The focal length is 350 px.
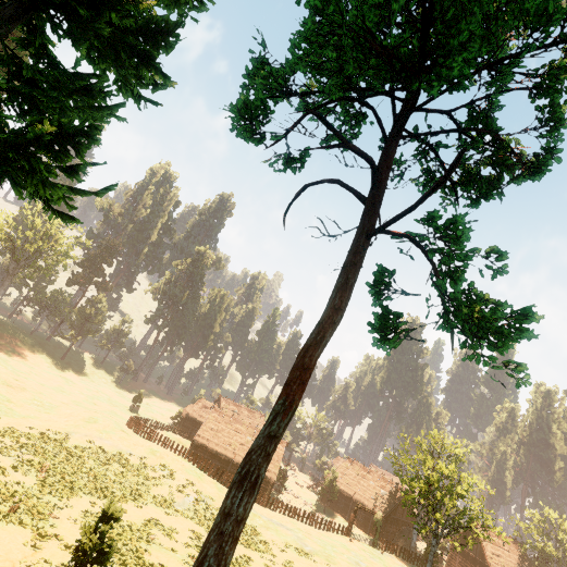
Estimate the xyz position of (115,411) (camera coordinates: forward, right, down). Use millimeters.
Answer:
(53395, -25411, 19197)

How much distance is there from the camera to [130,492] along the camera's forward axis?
1063 inches

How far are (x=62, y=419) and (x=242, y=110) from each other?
38237 mm

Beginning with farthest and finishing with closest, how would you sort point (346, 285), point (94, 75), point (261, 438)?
1. point (94, 75)
2. point (346, 285)
3. point (261, 438)

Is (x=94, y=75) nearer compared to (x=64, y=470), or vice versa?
(x=94, y=75)

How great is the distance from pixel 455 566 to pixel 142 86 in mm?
73739

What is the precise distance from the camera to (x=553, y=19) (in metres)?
7.18

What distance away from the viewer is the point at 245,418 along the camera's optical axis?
7295 centimetres

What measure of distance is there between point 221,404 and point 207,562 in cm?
6597

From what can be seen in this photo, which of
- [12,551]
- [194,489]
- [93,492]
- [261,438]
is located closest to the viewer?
[261,438]

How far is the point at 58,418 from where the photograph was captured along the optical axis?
116 ft

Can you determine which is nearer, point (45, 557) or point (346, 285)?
point (346, 285)

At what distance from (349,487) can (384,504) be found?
20.2 feet

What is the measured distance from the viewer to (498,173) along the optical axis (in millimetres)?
12711

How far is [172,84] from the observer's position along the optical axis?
12.5 meters

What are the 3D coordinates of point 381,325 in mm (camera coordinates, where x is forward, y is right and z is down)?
(10487, 2882, 1210)

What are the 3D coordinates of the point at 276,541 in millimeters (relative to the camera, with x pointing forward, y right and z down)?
(31823, -624, 22239)

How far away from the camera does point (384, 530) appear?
52922 mm

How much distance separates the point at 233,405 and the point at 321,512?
24.7 m

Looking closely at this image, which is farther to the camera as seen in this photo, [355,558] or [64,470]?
[355,558]

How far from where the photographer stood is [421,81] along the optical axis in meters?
7.98

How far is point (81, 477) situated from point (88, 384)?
139 feet

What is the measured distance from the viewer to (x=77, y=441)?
103 feet
